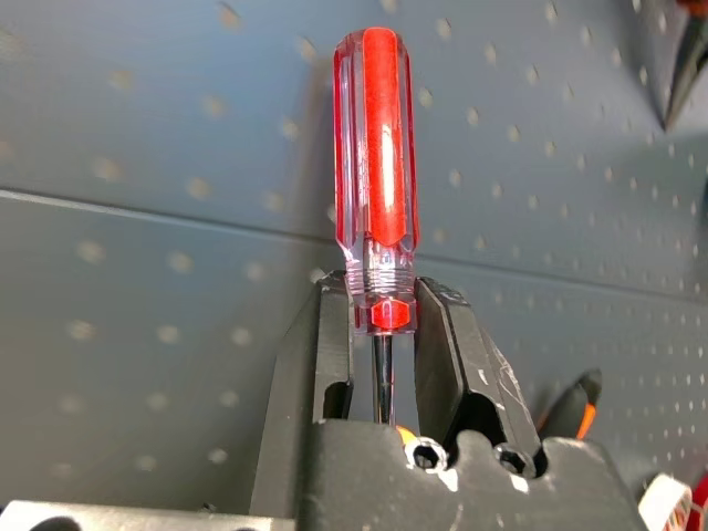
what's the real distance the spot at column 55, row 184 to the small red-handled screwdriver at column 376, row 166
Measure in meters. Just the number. 0.087
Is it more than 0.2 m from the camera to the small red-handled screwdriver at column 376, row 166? Nope
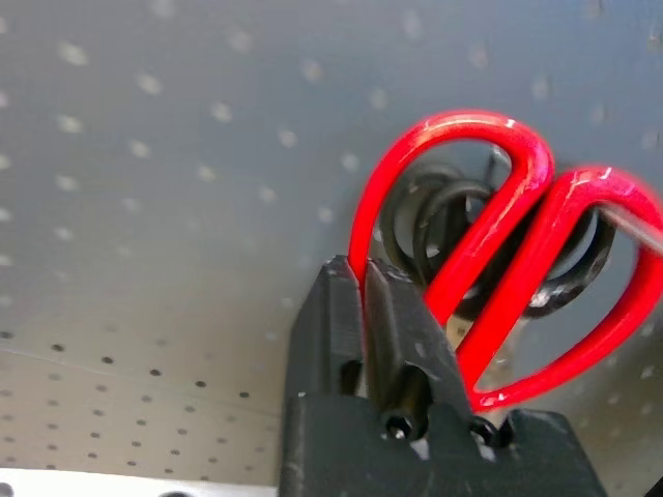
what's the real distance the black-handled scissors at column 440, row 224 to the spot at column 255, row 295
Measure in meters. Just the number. 0.091
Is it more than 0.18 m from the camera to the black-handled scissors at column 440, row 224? Nope
